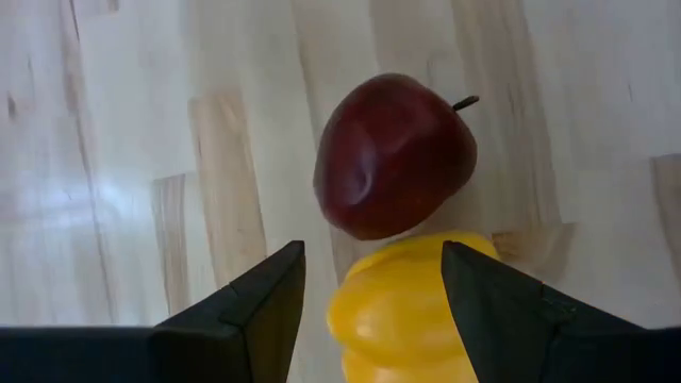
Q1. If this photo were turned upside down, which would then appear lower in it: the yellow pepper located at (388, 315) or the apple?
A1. the apple

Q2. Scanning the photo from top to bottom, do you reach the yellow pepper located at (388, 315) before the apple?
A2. no

